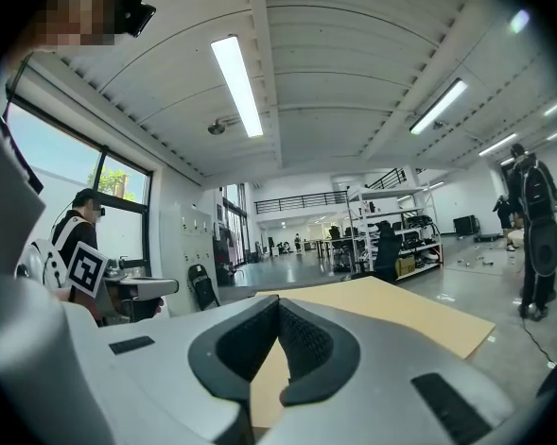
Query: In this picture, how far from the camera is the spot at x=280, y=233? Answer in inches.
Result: 199.5 inches
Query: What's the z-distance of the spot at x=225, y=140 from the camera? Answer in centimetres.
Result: 208.8 centimetres
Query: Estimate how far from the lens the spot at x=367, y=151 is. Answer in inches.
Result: 101.4 inches
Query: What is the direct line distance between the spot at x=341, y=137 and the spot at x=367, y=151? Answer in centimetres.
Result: 78.6 centimetres
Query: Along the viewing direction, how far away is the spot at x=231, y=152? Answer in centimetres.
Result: 243.9 centimetres
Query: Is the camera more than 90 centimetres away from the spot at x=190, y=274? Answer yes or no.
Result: yes
